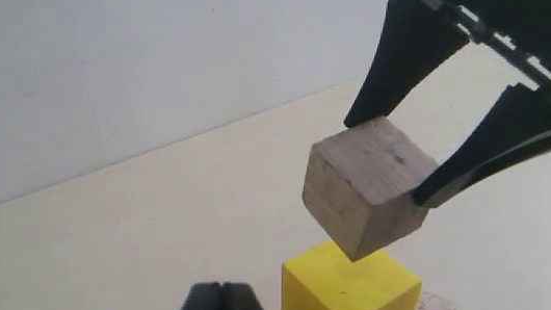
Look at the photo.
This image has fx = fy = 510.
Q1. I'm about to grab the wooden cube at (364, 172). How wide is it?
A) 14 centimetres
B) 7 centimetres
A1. B) 7 centimetres

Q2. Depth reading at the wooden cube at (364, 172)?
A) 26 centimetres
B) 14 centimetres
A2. A) 26 centimetres

